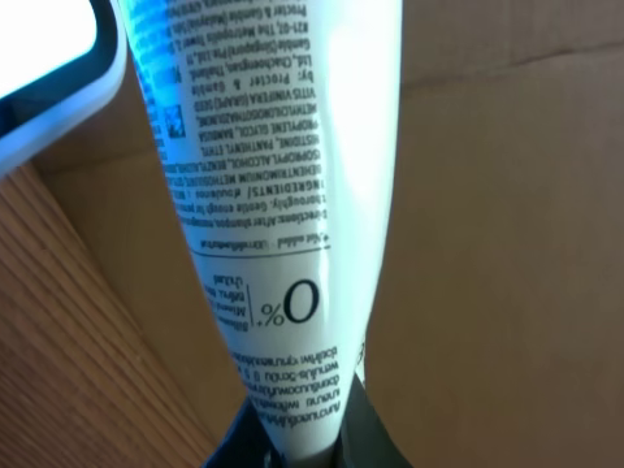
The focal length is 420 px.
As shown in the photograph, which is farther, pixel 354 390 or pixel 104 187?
pixel 104 187

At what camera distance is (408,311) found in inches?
10.92

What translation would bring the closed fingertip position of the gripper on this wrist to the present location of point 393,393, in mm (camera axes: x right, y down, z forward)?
(64, 89, 232)

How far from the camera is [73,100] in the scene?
10.0 centimetres

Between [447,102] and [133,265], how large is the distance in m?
0.189

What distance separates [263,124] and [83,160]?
18.4cm

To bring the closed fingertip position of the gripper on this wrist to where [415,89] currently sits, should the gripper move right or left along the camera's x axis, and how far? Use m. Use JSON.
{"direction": "right", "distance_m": 0.050}

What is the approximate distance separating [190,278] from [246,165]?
20.2 centimetres

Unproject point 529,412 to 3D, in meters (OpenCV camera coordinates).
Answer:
(0.178, 0.146, 0.344)

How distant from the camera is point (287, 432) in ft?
0.213

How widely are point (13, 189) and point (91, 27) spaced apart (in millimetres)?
112

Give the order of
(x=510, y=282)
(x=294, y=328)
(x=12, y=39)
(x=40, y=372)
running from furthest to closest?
1. (x=510, y=282)
2. (x=40, y=372)
3. (x=12, y=39)
4. (x=294, y=328)

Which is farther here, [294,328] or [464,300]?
[464,300]

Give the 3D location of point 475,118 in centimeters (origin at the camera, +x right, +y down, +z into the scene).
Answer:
(7.9, -5.6, 20.5)

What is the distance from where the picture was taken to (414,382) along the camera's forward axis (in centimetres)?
32.0

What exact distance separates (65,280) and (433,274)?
20.3 cm

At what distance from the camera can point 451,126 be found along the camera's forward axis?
207 millimetres

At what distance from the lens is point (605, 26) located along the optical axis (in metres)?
0.182

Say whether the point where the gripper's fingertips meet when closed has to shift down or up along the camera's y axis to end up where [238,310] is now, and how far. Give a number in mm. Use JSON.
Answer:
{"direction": "up", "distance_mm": 23}

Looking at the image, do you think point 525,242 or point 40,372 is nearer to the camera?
point 40,372

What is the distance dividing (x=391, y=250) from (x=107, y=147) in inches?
6.37

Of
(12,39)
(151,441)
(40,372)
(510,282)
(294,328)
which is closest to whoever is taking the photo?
(294,328)

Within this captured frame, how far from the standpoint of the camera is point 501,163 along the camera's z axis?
21.8 cm

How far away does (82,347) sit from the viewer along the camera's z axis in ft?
0.669

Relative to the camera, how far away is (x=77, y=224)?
216mm

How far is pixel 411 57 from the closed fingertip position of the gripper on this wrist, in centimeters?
15.4

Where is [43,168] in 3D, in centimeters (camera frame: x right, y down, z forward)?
(-12.9, -3.2, 20.0)
